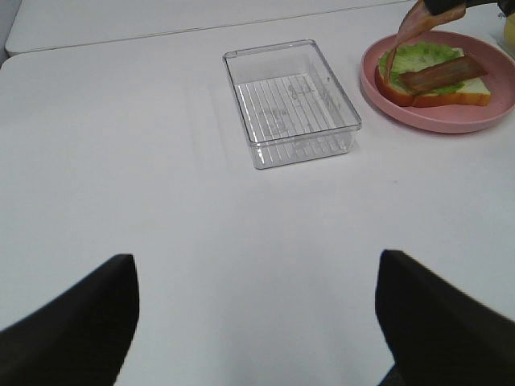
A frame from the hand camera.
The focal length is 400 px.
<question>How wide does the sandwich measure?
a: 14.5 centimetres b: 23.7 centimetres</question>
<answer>a</answer>
